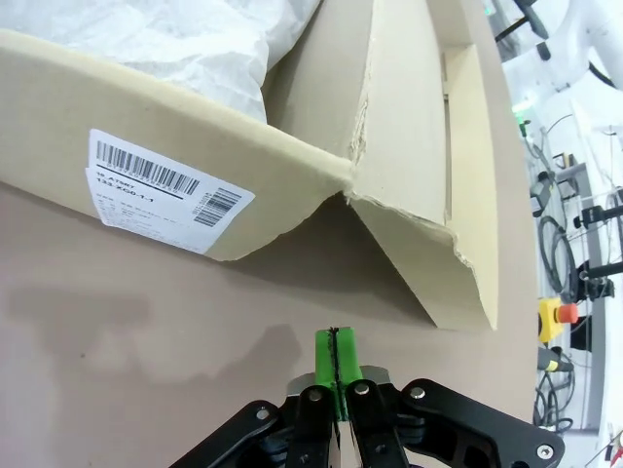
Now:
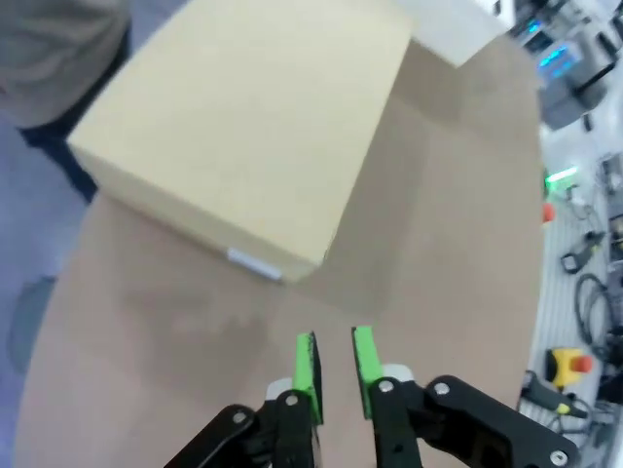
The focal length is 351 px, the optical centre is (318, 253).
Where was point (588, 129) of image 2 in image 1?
[544, 58]
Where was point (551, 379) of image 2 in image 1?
[539, 335]
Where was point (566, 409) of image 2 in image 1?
[555, 365]
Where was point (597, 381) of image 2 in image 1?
[570, 329]
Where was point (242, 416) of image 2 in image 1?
on the gripper
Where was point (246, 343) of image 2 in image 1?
[162, 389]
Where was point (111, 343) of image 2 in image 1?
out of view
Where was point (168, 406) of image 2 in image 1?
out of view
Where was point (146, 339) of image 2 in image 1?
out of view
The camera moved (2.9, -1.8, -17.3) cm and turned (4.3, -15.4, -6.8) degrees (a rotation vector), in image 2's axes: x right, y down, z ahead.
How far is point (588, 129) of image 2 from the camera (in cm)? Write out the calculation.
Same point in image 1: (544, 58)
Lens distortion: too large to triangulate
Depth by eye ≈ 59.0 cm
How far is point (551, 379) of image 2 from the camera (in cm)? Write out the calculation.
Same point in image 1: (539, 335)
Lens distortion: too large to triangulate
Depth by eye ≈ 59.9 cm
